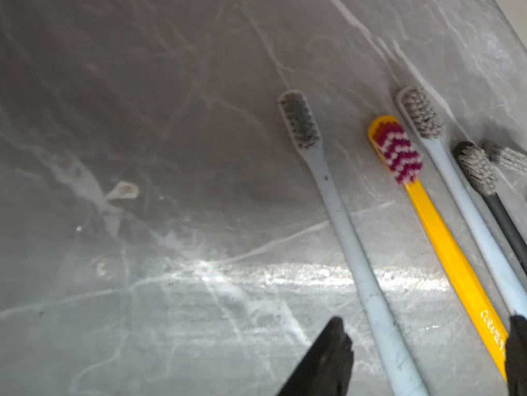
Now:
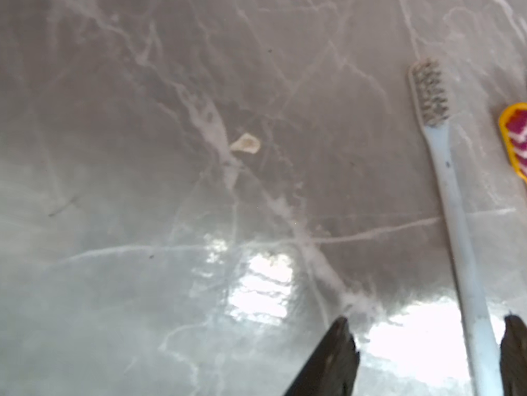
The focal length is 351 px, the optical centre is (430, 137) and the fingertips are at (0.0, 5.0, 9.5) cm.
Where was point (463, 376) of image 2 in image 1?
[367, 343]
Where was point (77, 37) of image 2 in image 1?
out of view
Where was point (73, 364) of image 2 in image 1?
out of view
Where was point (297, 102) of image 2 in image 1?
[171, 144]
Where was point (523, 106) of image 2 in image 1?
[387, 119]
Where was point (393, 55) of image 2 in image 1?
[262, 86]
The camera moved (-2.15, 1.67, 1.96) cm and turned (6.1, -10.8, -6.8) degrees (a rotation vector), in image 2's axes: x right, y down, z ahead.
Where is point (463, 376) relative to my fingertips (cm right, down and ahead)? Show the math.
Match in image 1: (367, 343)
Lens distortion: small
Corrected for the turn = (367, 343) rotated by (-6.1, 10.8, 6.8) degrees = (404, 385)
Shift in x = 404 - 463 = -59 px
Pixels from centre = 404 - 430 = -26 px
Depth = (focal length * move right - pixels from centre * move ahead) / shift = (351 * (-2.15) - (-26) * 1.96) / (-59) = (-754.65 - (-50.96)) / (-59) = -703.69 / (-59) = 11.9 cm
Right of the camera: about 1.1 cm
Down from the camera: about 7.6 cm
Offset = (right, down, depth) - fingertips = (1.1, 7.6, 11.9) - (0.0, 5.0, 9.5) = (1.1, 2.6, 2.4) cm
Between the fingers? no
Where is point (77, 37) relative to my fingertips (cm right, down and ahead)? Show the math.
Match in image 1: out of view, so can't triangulate
Depth by eye: about 9.8 cm
Right of the camera: about -9.9 cm
Down from the camera: about -2.6 cm
Offset = (right, down, depth) - fingertips = (-9.9, -2.6, 9.8) - (0.0, 5.0, 9.5) = (-9.9, -7.6, 0.3) cm
Between the fingers? no
